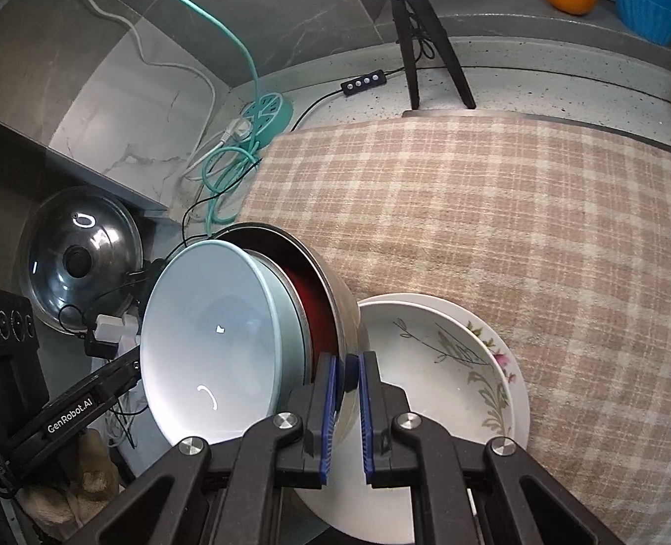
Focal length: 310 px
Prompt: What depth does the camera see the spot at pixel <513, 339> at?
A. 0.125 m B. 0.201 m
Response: B. 0.201 m

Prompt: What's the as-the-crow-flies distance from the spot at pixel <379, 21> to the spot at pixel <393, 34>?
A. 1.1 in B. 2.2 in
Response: A. 1.1 in

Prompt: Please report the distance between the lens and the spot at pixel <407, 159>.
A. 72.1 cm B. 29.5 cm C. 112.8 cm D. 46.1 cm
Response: B. 29.5 cm

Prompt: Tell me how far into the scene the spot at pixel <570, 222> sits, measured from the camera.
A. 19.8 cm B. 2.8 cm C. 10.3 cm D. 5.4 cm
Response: A. 19.8 cm

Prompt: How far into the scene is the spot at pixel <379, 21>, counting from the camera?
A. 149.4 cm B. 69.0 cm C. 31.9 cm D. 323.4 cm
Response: C. 31.9 cm

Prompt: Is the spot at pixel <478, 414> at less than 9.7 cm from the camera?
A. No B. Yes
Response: A. No

